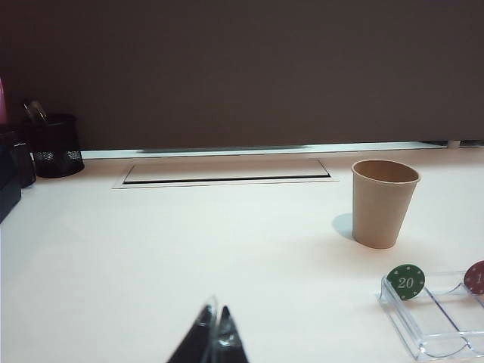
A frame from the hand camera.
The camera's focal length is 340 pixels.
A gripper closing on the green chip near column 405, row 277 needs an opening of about 0.03m.
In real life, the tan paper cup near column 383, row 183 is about 0.11m long.
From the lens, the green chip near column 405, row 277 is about 0.33m away.
